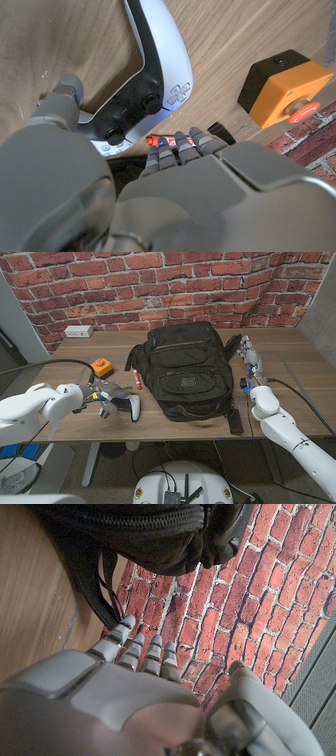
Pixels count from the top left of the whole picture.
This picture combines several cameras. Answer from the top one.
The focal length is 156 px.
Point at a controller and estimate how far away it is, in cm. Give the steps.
Pixel: (148, 87)
Edges: (115, 154), (170, 14)
Apparent size = √((170 - 115)² + (154 - 14)²) = 150 px
Physical size ≈ 14.6 cm
Distance = focal length × physical size / apparent size = 156 × 14.6 / 150 = 15.2 cm
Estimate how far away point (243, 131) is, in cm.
40.0
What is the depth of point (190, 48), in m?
0.18
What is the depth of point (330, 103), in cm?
46.8
